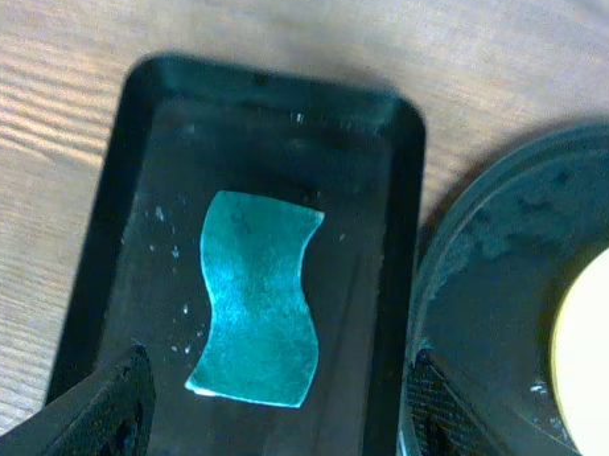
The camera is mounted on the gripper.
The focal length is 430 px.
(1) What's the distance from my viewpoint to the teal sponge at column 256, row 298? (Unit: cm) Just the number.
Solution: 24.1
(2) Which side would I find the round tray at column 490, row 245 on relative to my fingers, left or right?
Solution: right
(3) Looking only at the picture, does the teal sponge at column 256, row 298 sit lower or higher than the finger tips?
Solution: higher
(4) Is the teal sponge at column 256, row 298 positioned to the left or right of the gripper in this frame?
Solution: left
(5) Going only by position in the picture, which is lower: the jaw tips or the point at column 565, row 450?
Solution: the point at column 565, row 450
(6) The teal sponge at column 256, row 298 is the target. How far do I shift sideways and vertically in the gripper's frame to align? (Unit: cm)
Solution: left by 1.4; down by 7.4
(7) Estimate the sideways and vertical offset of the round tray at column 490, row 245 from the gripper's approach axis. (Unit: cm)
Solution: right by 14.1; down by 7.1
